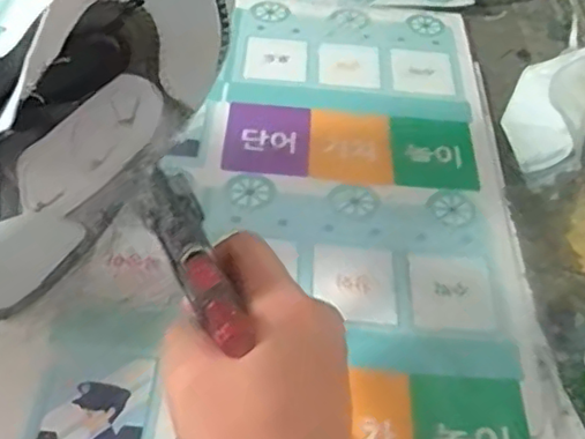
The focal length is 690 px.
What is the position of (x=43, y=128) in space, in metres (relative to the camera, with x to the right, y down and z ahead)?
(-0.172, -0.063, 0.478)

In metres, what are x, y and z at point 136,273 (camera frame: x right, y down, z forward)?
(-0.110, 0.038, 0.488)

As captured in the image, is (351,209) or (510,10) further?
(510,10)

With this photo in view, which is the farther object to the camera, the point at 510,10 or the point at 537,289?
the point at 510,10

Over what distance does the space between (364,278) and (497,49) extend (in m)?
0.350

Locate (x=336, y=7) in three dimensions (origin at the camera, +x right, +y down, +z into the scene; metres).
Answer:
(0.048, -0.230, 0.749)

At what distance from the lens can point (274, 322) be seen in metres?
0.285

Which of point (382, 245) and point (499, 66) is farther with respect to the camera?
point (499, 66)

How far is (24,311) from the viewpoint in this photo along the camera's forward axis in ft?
1.499

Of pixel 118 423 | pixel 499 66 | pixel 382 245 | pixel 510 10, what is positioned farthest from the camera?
pixel 510 10

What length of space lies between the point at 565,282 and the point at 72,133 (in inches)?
14.66

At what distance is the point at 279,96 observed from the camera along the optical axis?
634 millimetres

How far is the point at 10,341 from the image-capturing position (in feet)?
1.452

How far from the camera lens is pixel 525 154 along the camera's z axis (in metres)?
0.598

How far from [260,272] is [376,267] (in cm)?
21.6

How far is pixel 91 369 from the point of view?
43.4 centimetres

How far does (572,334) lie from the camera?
485 mm

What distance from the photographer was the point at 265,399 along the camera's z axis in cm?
27.6

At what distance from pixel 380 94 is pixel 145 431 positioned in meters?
0.382

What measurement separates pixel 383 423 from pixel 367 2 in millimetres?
489

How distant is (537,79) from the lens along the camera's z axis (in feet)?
2.052

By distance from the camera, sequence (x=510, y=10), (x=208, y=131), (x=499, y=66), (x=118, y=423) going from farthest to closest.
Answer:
(x=510, y=10) → (x=499, y=66) → (x=208, y=131) → (x=118, y=423)

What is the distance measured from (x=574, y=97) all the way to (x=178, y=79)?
352 millimetres
